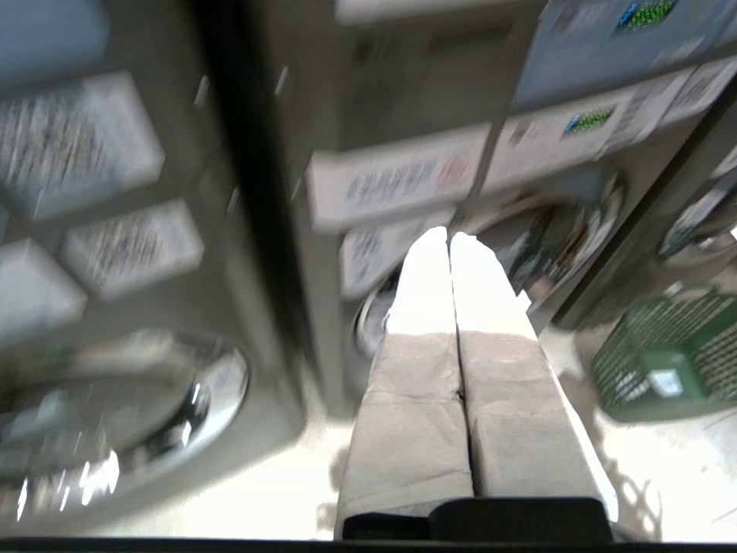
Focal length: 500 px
(1) the depth at the green laundry basket near <685, 352>?
Solution: 140.6 centimeters
(2) Give me the range from the camera to the point at <489, 207>.
Solution: 67.0 centimeters
(3) distance camera the point at <199, 399>
Solution: 79.5 centimeters
